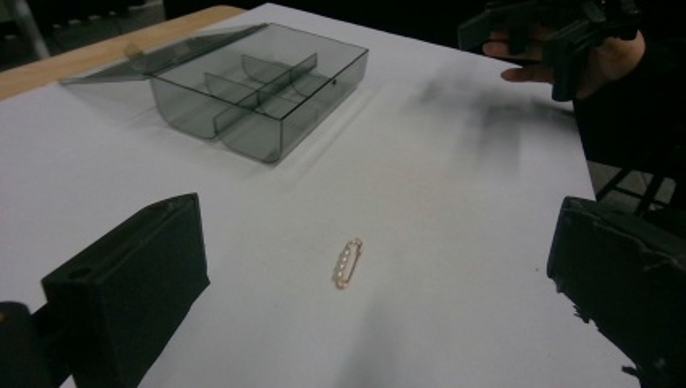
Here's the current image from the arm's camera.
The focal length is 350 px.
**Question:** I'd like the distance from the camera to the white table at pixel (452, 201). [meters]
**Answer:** Around 0.278 meters

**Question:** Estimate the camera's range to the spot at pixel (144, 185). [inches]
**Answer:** Around 9.8 inches

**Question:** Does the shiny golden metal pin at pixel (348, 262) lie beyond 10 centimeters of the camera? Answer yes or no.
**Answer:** Yes

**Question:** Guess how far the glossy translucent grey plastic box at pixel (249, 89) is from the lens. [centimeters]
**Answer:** Around 31.6 centimeters

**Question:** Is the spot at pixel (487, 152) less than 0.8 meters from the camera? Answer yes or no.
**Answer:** Yes

